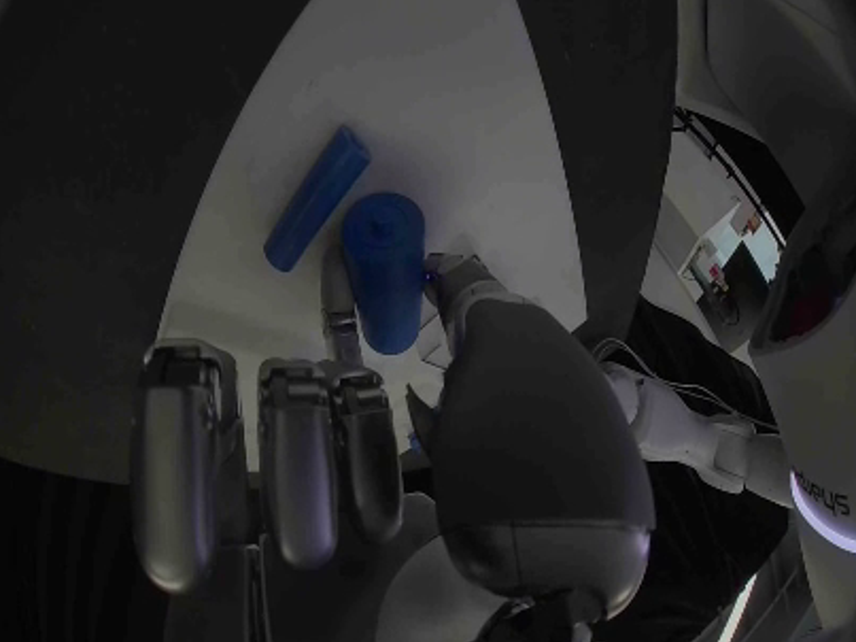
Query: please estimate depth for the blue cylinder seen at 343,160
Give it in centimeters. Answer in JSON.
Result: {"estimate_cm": 8.7}
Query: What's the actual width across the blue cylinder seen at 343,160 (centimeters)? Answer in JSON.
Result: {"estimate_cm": 1.4}
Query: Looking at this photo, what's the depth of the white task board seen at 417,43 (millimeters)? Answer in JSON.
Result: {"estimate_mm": 78}
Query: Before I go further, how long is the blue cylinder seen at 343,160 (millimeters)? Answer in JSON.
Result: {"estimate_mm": 50}
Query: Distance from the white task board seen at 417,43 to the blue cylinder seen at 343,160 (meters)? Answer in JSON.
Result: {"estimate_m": 0.042}
